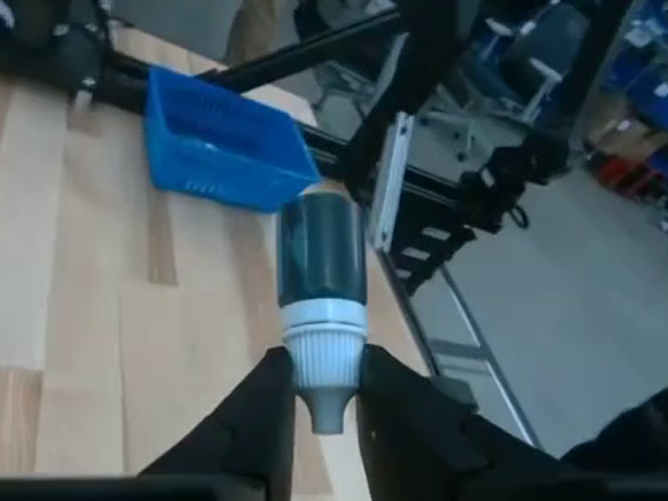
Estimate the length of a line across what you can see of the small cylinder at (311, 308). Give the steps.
Real size ≈ 1.8 cm
Endpoints: (280, 308), (366, 308)
Size in pixels = 366 − 280 = 86 px
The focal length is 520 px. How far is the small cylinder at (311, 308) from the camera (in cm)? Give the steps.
Distance from the camera = focal length × real size ÷ size in pixels = 520 × 1.8 ÷ 86 = 10.9 cm
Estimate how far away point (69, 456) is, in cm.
26.7
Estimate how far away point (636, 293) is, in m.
3.62
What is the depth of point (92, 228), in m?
0.38
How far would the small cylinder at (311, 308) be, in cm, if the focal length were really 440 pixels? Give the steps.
Distance from the camera = focal length × real size ÷ size in pixels = 440 × 1.8 ÷ 86 = 9.2 cm
